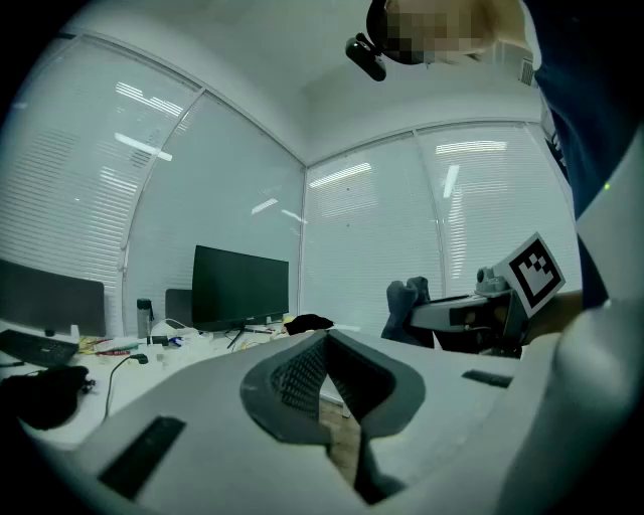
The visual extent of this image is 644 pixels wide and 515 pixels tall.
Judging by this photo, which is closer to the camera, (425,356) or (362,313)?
(425,356)

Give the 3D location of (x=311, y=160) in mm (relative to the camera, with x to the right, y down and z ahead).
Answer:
(-143, -1126, 1616)

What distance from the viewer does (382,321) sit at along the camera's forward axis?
0.999 meters

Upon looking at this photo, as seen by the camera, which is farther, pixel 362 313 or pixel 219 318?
pixel 362 313

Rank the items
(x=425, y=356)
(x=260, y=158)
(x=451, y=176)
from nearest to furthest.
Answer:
(x=425, y=356) → (x=451, y=176) → (x=260, y=158)

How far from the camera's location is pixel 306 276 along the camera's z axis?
55.71 inches

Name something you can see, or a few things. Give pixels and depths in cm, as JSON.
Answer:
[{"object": "monitor", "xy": [242, 287], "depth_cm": 76.1}]

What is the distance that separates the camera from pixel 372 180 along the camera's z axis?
3.953 ft

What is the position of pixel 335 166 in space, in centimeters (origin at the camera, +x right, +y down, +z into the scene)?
(12.5, -93.5, 145.1)

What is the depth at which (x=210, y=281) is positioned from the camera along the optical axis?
620 mm

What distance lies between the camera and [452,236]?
0.824 meters

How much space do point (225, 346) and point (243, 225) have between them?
0.768 meters

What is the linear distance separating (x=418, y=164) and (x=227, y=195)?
1.456 meters

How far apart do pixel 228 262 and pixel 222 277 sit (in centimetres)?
8.4

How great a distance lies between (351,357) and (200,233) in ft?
3.306

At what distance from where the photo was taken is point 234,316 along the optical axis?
0.702 metres

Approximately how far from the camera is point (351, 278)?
1178 millimetres

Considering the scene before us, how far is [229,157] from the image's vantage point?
88.5 centimetres
